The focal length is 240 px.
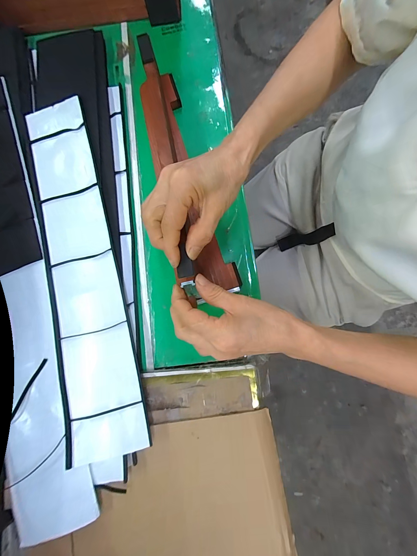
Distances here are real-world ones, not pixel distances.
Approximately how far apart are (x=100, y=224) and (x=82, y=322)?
0.439 feet

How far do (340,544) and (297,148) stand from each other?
4.183 feet

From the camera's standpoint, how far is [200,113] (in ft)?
1.230

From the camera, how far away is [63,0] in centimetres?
38.6

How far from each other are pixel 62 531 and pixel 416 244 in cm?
45.4

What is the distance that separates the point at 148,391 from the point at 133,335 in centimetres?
7.2

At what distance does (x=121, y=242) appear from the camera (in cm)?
34.4

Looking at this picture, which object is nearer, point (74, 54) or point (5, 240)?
point (5, 240)

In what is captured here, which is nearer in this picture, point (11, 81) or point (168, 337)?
point (168, 337)

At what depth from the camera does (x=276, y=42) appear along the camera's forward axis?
116.6cm

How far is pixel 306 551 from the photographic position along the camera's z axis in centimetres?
80.6

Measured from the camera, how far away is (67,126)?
0.359 meters

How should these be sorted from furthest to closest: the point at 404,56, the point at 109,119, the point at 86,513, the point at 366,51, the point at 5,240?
the point at 109,119, the point at 5,240, the point at 86,513, the point at 366,51, the point at 404,56

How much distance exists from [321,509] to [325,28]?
1267 millimetres

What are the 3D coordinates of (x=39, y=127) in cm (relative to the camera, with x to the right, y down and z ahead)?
(-25.2, -22.4, 36.2)

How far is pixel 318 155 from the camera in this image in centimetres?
40.7

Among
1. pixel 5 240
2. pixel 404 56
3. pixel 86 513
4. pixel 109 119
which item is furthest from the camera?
pixel 109 119

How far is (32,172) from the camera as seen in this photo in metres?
0.364

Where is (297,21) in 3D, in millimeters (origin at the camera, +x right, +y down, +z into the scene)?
(437, -1256, 1190)

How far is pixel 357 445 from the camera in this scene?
89.0 cm

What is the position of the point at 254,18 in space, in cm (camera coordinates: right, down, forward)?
(22.7, -128.5, 120.3)

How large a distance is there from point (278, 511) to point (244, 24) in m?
1.776

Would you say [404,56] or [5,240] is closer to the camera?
[404,56]
